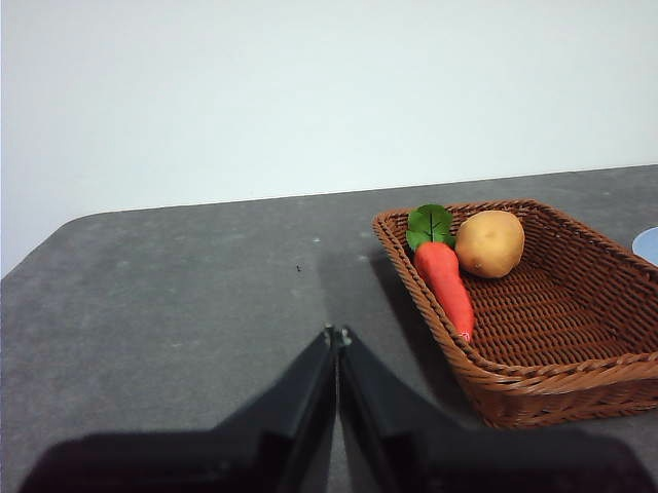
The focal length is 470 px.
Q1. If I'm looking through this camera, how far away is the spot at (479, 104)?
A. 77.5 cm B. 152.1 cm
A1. A.

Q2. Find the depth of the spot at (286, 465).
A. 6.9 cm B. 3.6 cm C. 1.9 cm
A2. A.

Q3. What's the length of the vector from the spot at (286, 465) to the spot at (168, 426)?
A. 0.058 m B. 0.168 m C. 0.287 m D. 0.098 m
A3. C.

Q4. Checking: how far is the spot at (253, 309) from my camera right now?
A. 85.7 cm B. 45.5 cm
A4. B.

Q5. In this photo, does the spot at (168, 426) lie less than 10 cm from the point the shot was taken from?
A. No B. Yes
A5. A.

